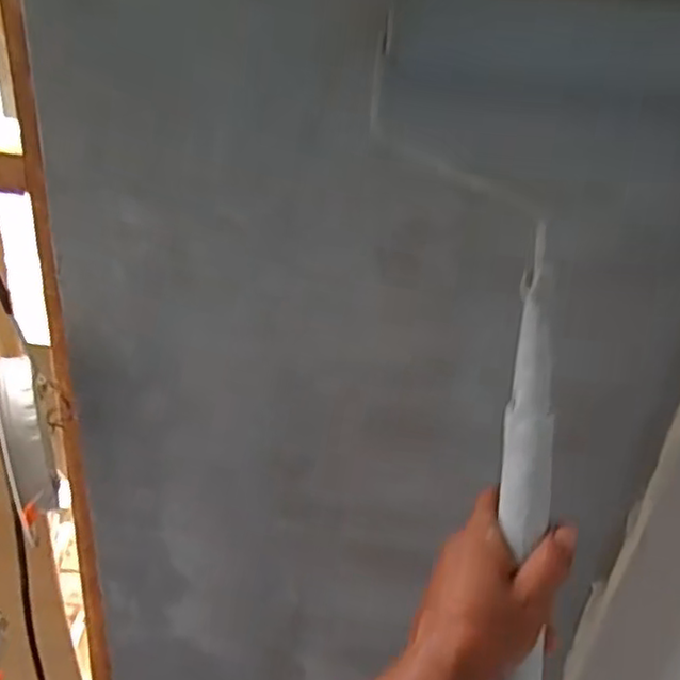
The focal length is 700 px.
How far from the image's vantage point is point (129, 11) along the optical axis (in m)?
0.454

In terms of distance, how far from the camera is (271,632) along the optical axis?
0.785 m

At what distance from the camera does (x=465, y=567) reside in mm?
427

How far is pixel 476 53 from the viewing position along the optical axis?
48.6 cm

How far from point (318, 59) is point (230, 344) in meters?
0.244

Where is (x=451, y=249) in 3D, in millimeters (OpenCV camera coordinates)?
(85, -69, 539)

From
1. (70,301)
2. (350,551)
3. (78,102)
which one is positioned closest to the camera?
(78,102)

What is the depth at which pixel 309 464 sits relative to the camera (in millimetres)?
669

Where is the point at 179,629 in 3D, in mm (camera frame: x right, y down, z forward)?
(-183, 330, 793)

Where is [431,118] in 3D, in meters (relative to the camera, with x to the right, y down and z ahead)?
(0.064, -0.156, 0.497)

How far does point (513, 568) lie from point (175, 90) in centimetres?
38.5

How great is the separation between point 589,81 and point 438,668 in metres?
0.393

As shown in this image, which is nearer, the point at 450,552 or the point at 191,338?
the point at 450,552

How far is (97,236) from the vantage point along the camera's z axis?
0.551 meters

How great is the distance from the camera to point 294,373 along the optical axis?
2.000ft

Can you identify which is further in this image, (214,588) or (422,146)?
(214,588)

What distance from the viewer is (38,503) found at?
0.525m

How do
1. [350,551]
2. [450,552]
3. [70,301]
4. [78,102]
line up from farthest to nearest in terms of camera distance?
1. [350,551]
2. [70,301]
3. [78,102]
4. [450,552]

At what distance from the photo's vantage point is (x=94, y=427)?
25.03 inches

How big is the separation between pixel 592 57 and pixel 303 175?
0.699 feet

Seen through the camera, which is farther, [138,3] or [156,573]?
[156,573]

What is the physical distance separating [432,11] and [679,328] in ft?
1.035
